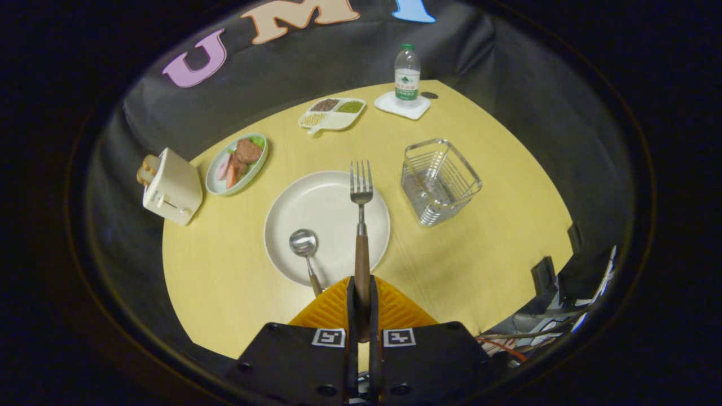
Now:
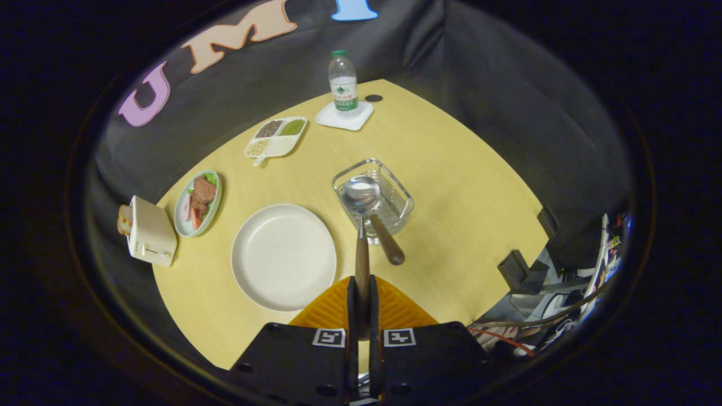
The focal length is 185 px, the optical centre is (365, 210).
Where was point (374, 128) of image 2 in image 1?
[430, 121]
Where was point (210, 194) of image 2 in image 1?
[254, 154]
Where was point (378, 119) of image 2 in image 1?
[435, 113]
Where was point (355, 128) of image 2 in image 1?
[413, 117]
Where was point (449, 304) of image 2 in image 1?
[483, 300]
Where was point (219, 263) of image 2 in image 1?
[246, 226]
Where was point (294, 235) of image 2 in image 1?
[343, 206]
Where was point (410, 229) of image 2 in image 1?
[461, 218]
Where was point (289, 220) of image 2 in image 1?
[340, 190]
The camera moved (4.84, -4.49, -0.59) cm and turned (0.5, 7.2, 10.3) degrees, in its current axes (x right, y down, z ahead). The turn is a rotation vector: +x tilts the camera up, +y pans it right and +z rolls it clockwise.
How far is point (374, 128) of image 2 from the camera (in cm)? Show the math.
Same point in image 1: (430, 121)
Lens distortion: too large to triangulate
Depth: about 43.0 cm
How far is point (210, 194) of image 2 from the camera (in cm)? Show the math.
Same point in image 1: (254, 154)
Lens distortion: too large to triangulate
Depth: about 32.9 cm
